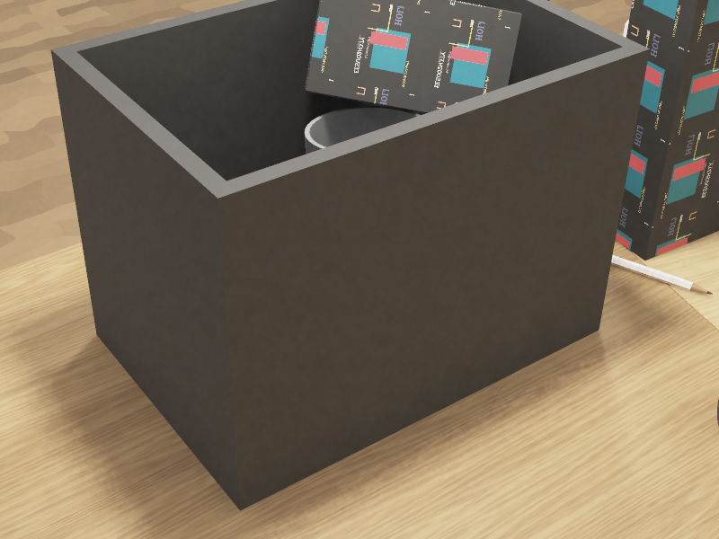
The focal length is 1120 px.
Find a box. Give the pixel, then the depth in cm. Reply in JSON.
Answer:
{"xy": [411, 51], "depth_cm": 69.3}

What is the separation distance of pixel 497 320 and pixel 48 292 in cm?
34.0

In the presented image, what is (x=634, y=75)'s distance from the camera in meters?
0.682

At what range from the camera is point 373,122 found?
2.363ft

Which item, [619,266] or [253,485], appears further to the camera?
[619,266]

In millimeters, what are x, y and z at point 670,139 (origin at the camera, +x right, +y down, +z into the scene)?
(226, -94, 812)

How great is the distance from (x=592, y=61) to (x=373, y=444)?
0.894 ft

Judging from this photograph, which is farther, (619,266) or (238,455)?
(619,266)

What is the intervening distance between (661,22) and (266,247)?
1.222 ft

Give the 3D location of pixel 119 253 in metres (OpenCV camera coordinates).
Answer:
(-0.148, -0.010, 0.690)

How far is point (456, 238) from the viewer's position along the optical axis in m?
0.658

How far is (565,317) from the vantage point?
77.3cm

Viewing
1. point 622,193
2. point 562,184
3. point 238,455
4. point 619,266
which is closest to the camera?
point 238,455

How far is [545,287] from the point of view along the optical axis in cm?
73.9

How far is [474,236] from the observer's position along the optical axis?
0.668 m

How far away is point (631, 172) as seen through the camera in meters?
0.858

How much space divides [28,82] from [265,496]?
2118 mm

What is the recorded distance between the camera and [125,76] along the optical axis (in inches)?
27.24
